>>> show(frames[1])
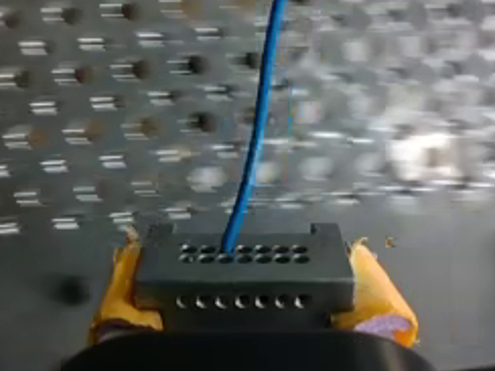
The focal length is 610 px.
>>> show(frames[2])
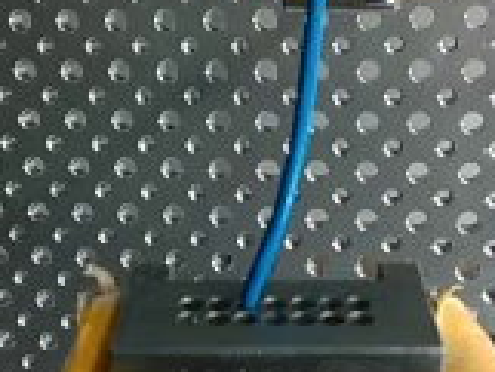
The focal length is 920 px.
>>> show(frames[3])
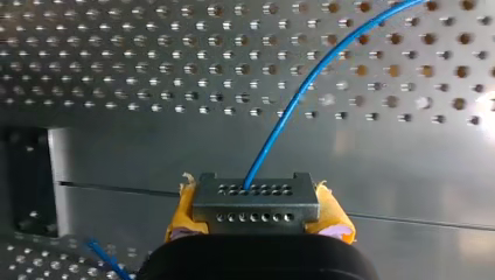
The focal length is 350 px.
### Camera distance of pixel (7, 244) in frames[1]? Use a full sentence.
Pixel (7, 244) in frames[1] lies at roughly 21.0 centimeters from the camera.

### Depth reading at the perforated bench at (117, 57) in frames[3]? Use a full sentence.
The photo places the perforated bench at (117, 57) in frames[3] at a depth of 27.3 centimeters.

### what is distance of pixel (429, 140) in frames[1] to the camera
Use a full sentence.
The camera depth at pixel (429, 140) in frames[1] is 21.8 centimeters.

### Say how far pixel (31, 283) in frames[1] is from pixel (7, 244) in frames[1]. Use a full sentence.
From pixel (31, 283) in frames[1] to pixel (7, 244) in frames[1] it is 1.6 centimeters.

